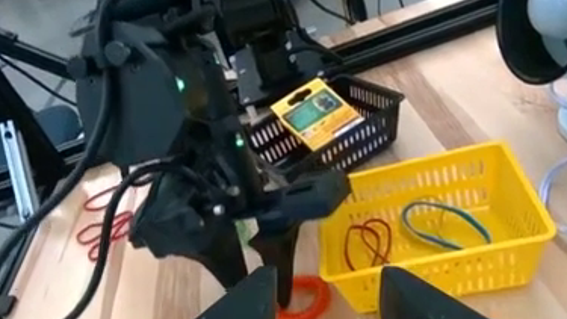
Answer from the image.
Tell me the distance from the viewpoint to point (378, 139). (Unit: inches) 20.2 inches.
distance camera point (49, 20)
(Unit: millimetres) 4545 millimetres.
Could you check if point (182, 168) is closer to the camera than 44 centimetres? Yes.
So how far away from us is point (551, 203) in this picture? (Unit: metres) 0.398 metres.
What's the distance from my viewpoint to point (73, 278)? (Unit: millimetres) 515 millimetres.
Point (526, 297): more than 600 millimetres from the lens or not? No.
